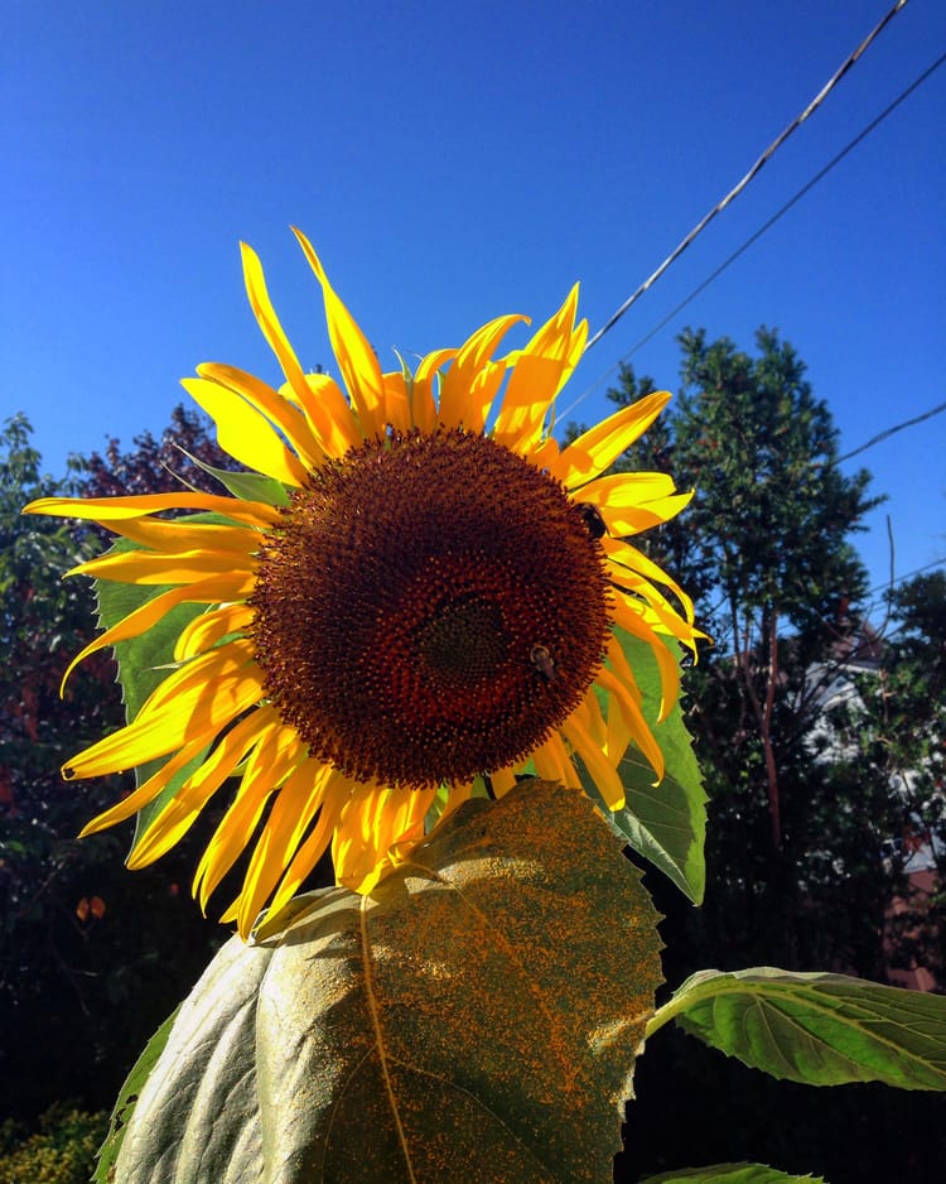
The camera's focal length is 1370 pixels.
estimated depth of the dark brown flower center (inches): 24.3
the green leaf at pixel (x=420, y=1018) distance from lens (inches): 17.2
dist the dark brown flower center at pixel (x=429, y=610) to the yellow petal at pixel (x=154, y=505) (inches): 5.1
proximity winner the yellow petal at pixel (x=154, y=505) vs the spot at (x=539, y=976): spot at (x=539, y=976)
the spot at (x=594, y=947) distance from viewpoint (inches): 18.1
